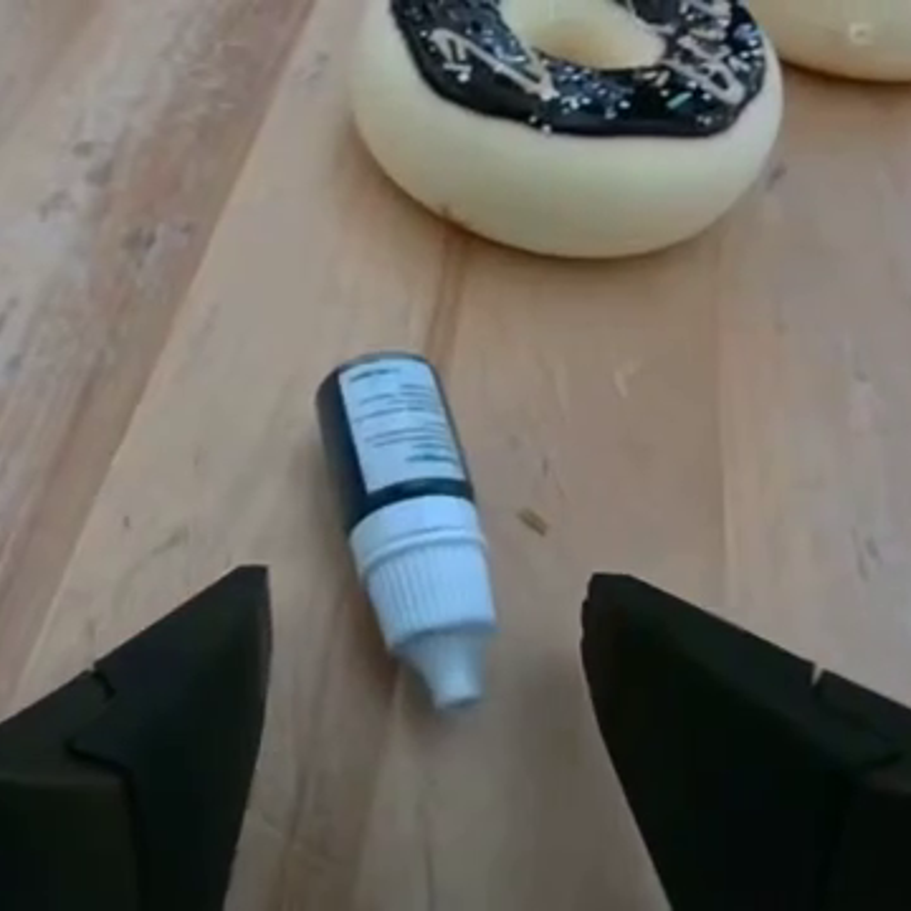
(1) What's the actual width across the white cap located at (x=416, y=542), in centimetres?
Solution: 1.4 cm
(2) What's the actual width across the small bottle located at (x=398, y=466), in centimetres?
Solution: 1.7 cm
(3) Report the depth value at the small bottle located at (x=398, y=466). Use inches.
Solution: 4.2 in
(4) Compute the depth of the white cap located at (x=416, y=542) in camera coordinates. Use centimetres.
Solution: 10.3 cm
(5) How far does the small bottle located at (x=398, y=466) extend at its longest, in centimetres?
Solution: 4.8 cm
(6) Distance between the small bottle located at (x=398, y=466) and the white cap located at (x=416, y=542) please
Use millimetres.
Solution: 11 mm
